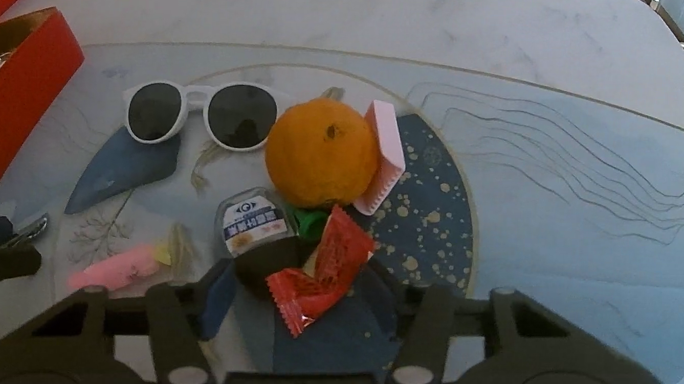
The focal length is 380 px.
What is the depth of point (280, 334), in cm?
16.1
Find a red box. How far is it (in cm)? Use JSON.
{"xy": [35, 60], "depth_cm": 25.6}
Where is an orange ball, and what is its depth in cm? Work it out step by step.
Position in the image: (323, 147)
Endpoints: (265, 157), (378, 146)
Size in pixels = sqrt((378 - 265)^2 + (157 - 146)^2) = 114 px
Physical size: about 5.2 cm
Depth = focal length * physical size / size in pixels = 380 * 5.2 / 114 = 17.3 cm
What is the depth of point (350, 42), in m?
0.277
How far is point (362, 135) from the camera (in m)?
0.162
